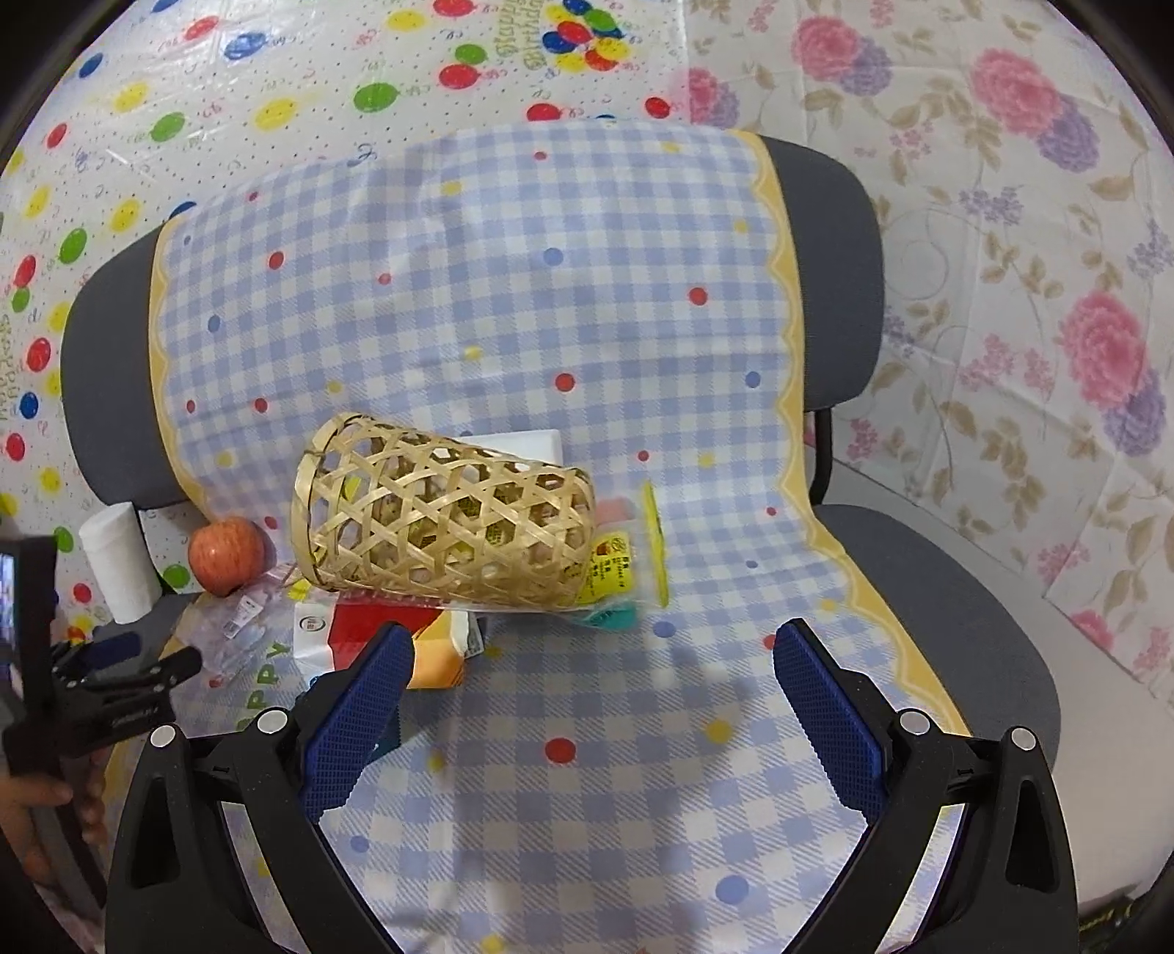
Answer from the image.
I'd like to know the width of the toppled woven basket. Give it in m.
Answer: It's about 0.076 m across.
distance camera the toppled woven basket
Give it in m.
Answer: Roughly 0.181 m.
